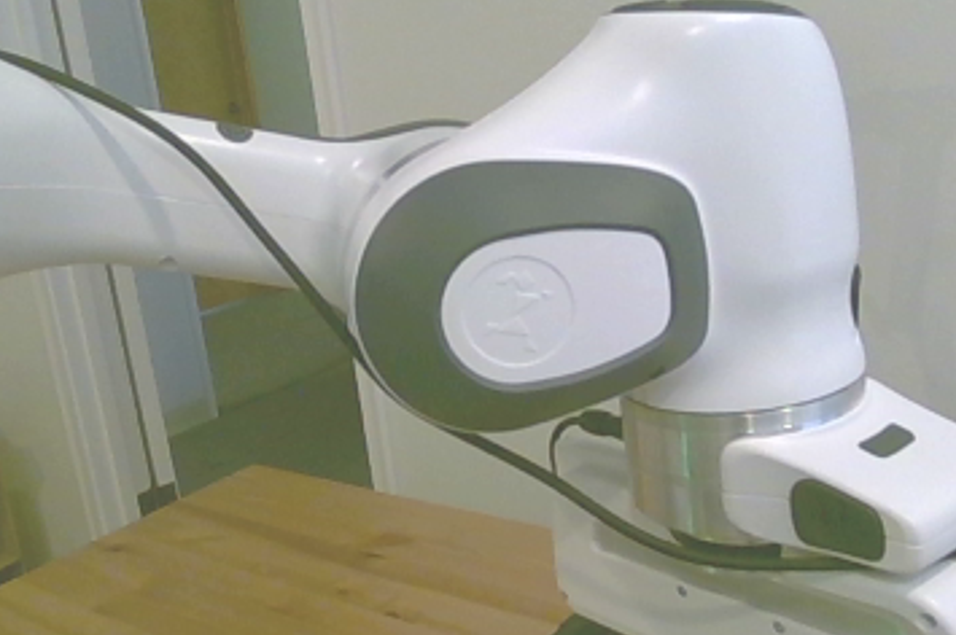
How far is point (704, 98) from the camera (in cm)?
31.9
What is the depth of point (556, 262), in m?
0.308
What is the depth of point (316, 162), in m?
0.424
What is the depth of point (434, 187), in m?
0.314
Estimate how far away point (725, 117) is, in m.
0.319
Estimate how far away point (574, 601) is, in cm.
47.2
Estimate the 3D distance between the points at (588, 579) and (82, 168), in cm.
26.9
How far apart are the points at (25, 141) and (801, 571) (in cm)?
29.8
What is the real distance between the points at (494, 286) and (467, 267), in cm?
1.0
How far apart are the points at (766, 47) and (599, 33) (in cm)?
5.1
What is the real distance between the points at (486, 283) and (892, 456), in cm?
14.3
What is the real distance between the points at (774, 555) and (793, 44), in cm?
17.1
